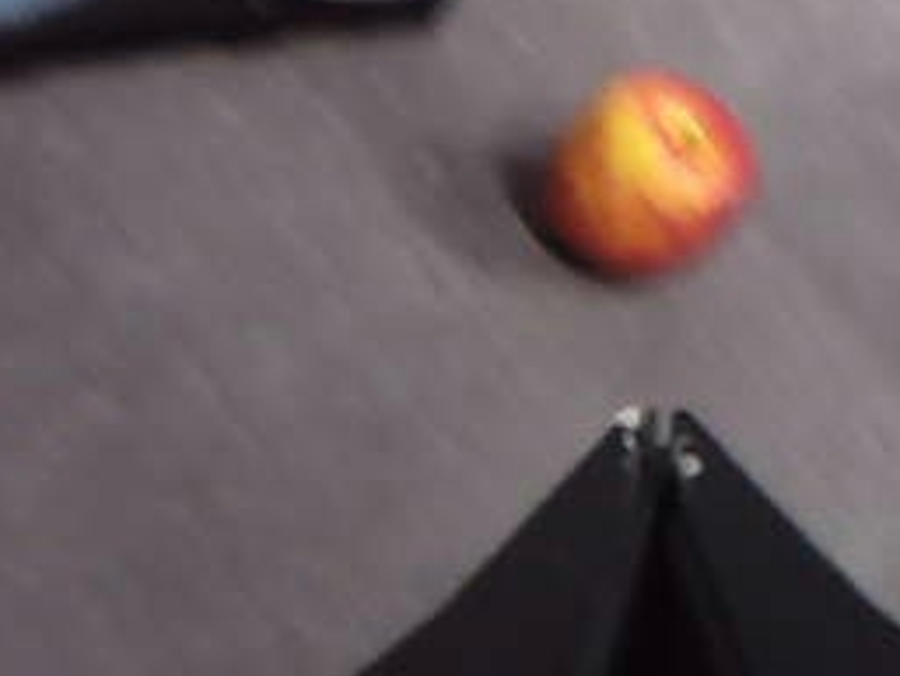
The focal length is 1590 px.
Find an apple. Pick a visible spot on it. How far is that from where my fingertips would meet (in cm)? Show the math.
Where the fingertips would meet: at (654, 467), depth: about 13.3 cm
Apple: at (649, 180), depth: about 54.8 cm
Forward = object depth - fingertip depth = 54.8 - 13.3 = 41.5 cm
Right of the fingertips: about -0.2 cm
Down from the fingertips: about -1.5 cm
Distance = sqrt(forward^2 + right^2 + down^2) = sqrt(41.5^2 + (-0.2)^2 + (-1.5)^2) = 41.5 cm
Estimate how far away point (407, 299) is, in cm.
52.4
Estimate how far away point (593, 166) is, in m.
0.55
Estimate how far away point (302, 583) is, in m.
0.42
